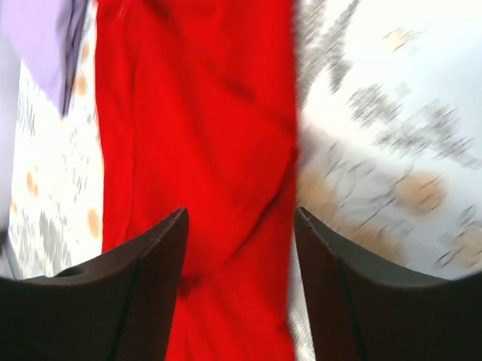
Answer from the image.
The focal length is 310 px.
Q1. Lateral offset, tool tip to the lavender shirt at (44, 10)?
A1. Left: 23.0 cm

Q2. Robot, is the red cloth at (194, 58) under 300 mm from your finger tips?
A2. Yes

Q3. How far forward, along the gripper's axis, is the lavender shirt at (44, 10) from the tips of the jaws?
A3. 29.1 cm

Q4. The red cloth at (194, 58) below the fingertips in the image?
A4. No

